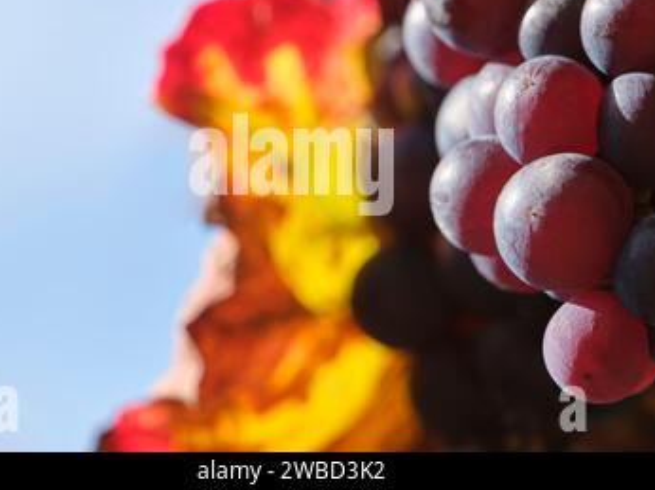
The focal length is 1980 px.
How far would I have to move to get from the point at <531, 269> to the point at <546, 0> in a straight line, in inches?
1.3
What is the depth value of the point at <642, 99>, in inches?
8.4
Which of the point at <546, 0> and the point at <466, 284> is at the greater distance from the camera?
point at <466, 284>
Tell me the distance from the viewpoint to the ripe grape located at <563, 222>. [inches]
8.3
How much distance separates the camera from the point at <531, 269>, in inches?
8.4
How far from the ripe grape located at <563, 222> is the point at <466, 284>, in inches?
2.4
